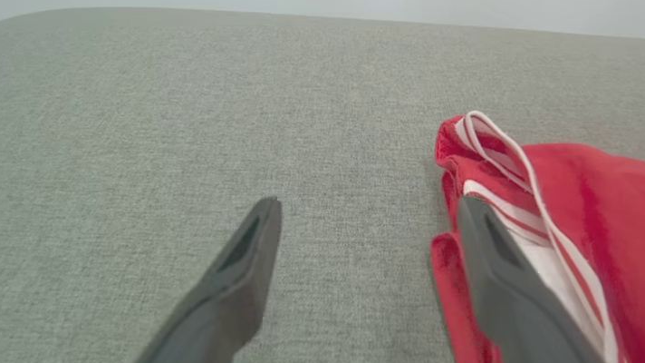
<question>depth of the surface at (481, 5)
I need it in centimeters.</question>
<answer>57.8 cm</answer>
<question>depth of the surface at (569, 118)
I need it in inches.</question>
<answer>10.5 in</answer>
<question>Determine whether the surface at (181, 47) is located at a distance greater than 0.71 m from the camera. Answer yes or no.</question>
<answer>no</answer>
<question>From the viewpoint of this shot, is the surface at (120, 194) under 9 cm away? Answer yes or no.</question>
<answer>no</answer>
